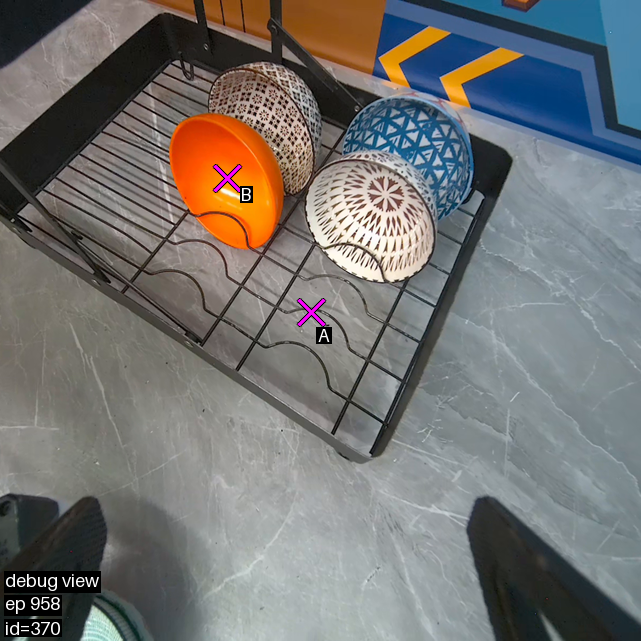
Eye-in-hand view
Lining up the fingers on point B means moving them 6cm to the left and 4cm up.
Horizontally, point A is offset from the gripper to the right.
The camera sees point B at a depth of 34cm.
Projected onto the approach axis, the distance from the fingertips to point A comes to 24cm.
